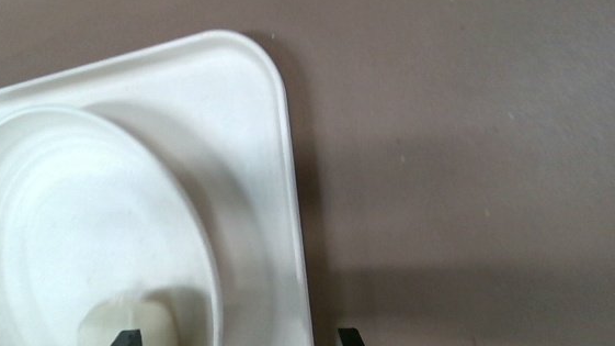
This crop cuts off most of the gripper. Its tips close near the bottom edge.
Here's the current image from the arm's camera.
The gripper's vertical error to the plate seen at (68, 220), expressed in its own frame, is 3 centimetres up.
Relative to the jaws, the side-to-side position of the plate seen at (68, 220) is 10 centimetres to the left.
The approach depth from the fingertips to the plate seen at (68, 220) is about 9 centimetres.
